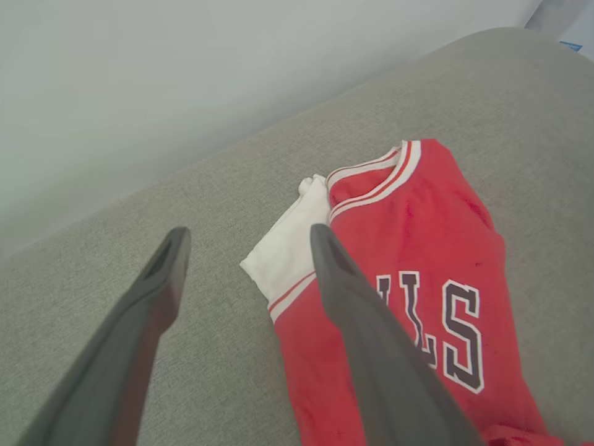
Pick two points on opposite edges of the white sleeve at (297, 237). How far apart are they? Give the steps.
Real span ≈ 10.3 cm
Opposite edges: (259, 289), (327, 199)
Apparent span = √((327 − 259)² + (289 − 199)²) = 113 px
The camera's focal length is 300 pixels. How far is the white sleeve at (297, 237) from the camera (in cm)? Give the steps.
Depth = focal length × real span ÷ apparent span = 300 × 10.3 ÷ 113 = 27.3 cm
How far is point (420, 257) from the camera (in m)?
0.212
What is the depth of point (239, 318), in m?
0.237
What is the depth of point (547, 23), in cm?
85.4
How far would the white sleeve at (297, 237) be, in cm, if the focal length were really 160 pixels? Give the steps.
Depth = focal length × real span ÷ apparent span = 160 × 10.3 ÷ 113 = 14.6 cm
